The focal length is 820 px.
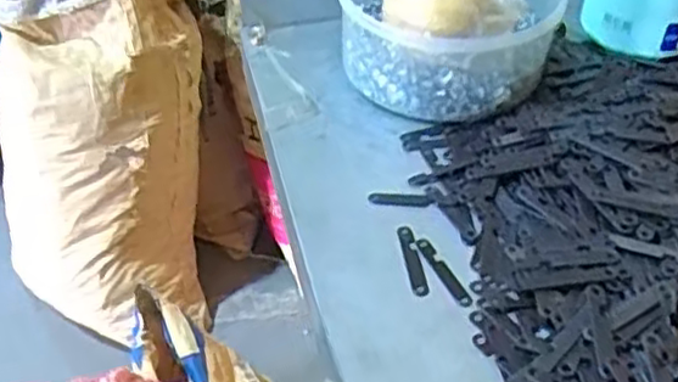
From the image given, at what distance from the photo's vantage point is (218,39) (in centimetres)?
149.7

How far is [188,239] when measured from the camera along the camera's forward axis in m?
1.479

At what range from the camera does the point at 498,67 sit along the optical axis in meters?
0.542

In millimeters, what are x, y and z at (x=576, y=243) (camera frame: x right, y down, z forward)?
(127, 28, 456)

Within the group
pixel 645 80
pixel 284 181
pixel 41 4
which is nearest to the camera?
pixel 284 181

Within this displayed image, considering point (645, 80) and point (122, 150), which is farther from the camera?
point (122, 150)

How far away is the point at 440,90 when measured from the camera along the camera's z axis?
1.790ft

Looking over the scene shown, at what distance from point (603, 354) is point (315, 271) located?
151mm

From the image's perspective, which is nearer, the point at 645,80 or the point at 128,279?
the point at 645,80

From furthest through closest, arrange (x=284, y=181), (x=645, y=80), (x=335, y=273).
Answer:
(x=645, y=80) → (x=284, y=181) → (x=335, y=273)

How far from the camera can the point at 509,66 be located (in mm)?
546

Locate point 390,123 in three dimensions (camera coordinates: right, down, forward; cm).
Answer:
(3.4, -4.6, 56.0)

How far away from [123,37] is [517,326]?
0.946m

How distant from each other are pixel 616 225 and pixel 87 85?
0.924 m

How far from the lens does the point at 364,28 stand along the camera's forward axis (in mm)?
576

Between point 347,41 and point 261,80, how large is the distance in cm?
7.6

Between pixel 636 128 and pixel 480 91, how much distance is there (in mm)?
97

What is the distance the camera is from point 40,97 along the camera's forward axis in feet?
3.805

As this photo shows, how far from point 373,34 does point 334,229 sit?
0.156m

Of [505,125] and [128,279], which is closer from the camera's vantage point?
[505,125]

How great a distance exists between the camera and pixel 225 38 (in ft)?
4.926

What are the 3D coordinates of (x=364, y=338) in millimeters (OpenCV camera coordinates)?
(12, 74, 417)

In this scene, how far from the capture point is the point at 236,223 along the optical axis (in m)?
1.622
